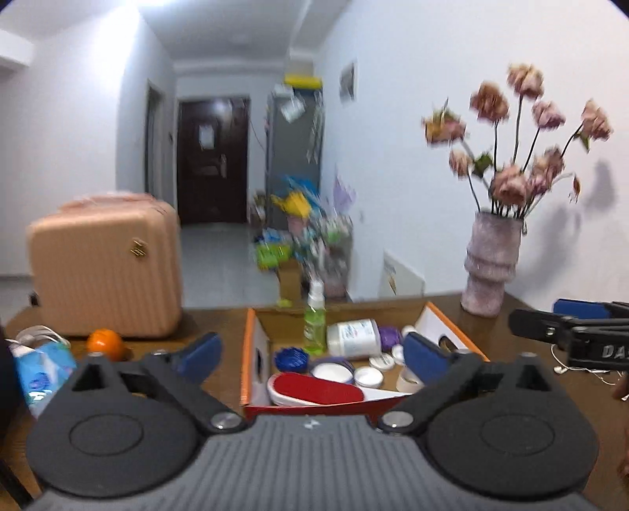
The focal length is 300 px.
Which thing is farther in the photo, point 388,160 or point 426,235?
point 388,160

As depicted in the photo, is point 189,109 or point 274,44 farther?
point 189,109

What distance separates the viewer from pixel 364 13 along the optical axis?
1577mm

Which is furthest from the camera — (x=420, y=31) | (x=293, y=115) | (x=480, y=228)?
(x=293, y=115)

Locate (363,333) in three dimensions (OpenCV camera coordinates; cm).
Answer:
(8.0, 11.4, 45.7)

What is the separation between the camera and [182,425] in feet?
0.169

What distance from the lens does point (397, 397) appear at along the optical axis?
29.5cm

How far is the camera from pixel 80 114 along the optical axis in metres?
1.806

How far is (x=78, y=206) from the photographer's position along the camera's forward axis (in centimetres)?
41.6

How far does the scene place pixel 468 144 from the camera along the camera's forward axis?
2.969ft

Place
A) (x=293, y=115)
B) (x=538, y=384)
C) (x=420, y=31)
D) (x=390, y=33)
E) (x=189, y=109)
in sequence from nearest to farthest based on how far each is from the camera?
(x=538, y=384) < (x=420, y=31) < (x=390, y=33) < (x=293, y=115) < (x=189, y=109)

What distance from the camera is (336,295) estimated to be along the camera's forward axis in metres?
2.308

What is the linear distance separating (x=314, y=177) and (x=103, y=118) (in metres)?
2.237

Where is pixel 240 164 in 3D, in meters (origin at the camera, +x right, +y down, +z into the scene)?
(-1.162, -1.569, 4.462)

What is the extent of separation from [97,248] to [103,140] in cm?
244.0

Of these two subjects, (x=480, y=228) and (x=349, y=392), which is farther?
(x=480, y=228)

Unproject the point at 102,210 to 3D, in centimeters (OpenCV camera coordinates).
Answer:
(-35.7, -8.7, 39.9)

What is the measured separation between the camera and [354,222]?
6.940 feet

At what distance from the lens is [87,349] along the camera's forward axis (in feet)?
1.342

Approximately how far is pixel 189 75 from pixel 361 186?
3807 mm

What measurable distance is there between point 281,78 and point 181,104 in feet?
5.448

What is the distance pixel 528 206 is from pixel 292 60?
11.761ft

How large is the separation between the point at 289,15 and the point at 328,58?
0.688m
